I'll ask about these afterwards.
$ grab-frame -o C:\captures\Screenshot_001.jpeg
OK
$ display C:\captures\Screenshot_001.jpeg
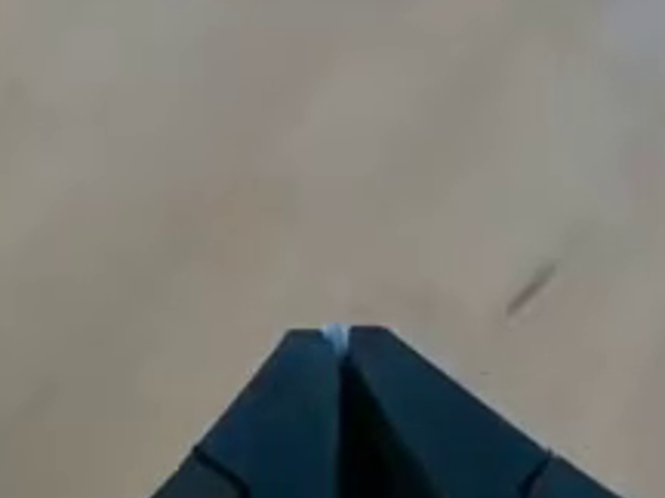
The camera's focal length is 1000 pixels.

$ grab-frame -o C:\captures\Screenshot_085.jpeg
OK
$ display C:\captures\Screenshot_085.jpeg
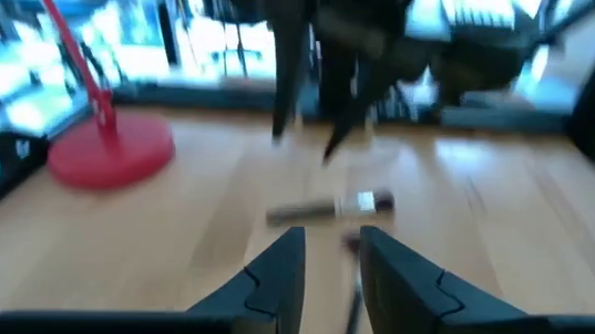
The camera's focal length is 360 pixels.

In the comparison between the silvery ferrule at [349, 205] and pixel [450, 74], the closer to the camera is pixel [450, 74].
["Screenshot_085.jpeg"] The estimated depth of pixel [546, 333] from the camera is 37 millimeters.
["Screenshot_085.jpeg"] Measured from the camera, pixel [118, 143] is 456 millimeters away.
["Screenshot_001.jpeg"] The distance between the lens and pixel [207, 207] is 329 millimeters.
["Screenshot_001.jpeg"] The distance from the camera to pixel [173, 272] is 318 millimeters.
